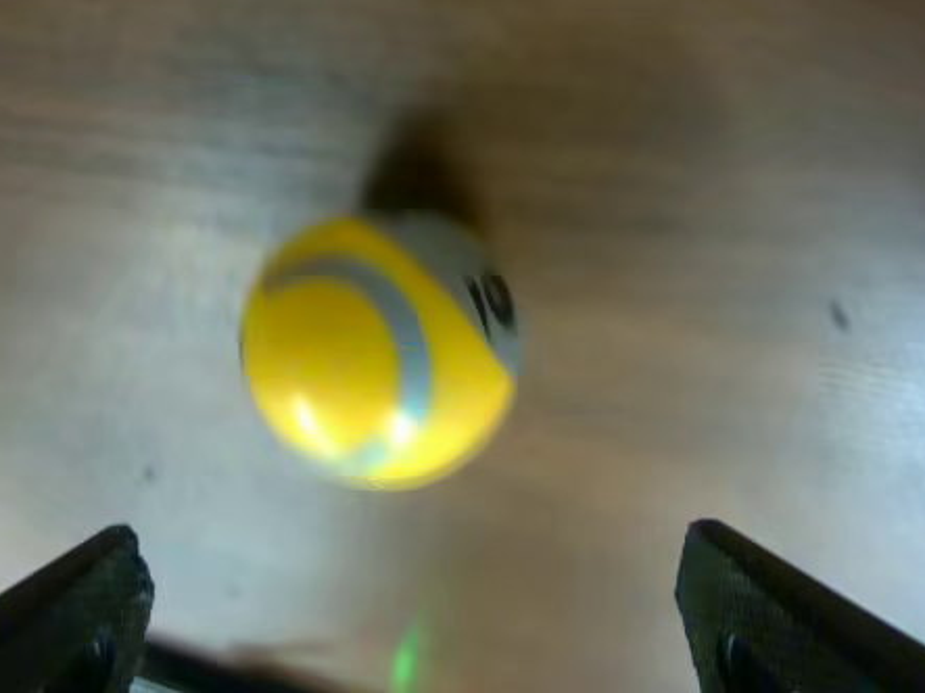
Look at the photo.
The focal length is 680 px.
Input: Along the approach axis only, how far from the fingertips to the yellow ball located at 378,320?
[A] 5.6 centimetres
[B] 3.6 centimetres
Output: B
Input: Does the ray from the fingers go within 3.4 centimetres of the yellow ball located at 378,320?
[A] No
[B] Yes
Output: B
